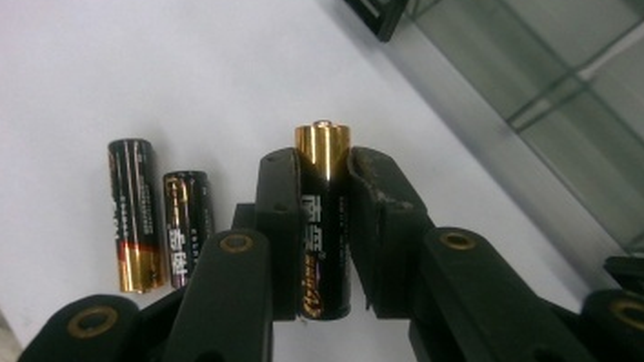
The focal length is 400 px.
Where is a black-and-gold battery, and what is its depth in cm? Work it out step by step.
Position in the image: (322, 139)
Edge pixels: (322, 122), (322, 319)
Size in the image = 319 - 122 = 197 px
Actual size ≈ 4.8 cm
Depth = focal length * actual size / size in the image = 400 * 4.8 / 197 = 9.7 cm
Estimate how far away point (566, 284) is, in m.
0.115
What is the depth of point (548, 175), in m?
0.119
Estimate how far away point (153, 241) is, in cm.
12.6
